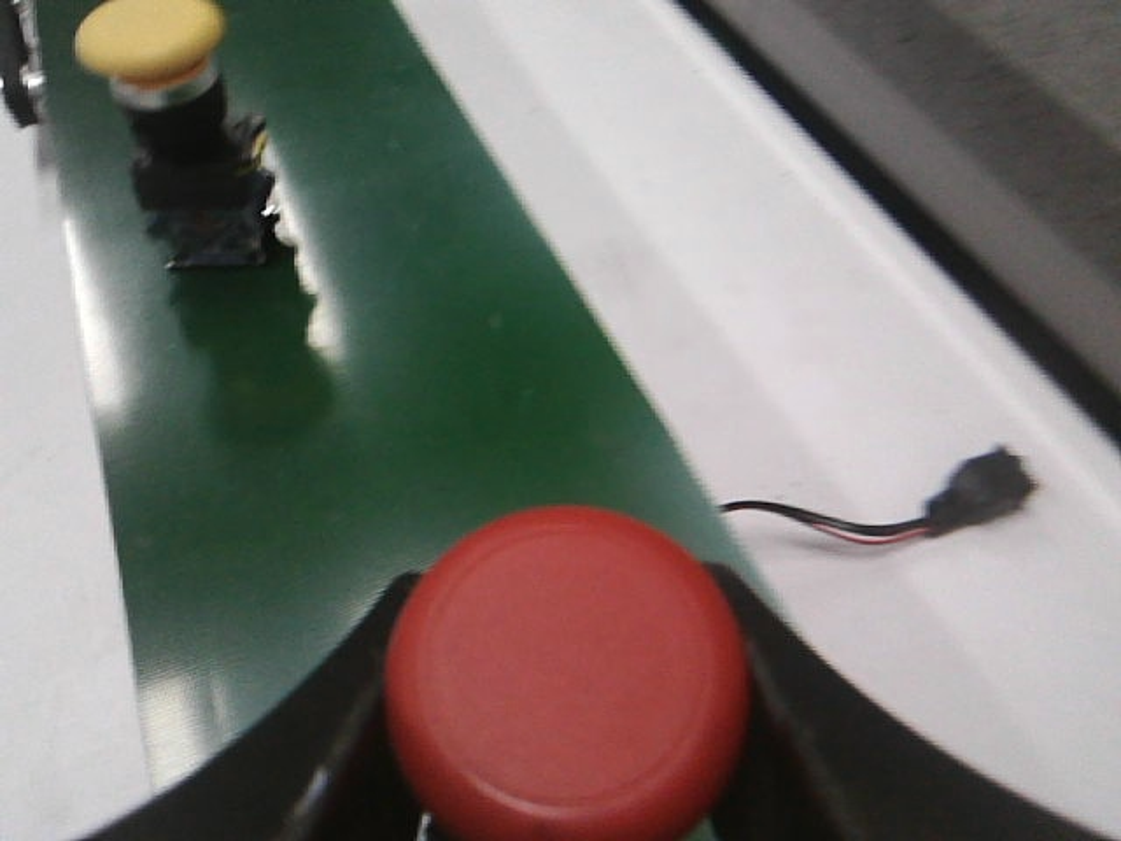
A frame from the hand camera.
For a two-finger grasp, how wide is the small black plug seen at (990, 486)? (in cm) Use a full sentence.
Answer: The small black plug seen at (990, 486) has a width of 2.1 cm.
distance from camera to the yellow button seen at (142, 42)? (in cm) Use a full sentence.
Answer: The range from the camera to the yellow button seen at (142, 42) is 22.4 cm.
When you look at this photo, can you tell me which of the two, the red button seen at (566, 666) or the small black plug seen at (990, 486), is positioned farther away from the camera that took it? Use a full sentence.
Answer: Comparing the small black plug seen at (990, 486) and the red button seen at (566, 666), the more distant object is the small black plug.
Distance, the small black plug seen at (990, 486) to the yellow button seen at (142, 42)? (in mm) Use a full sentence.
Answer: In the real scene, the small black plug seen at (990, 486) and the yellow button seen at (142, 42) are separated by 294 mm, point to point.
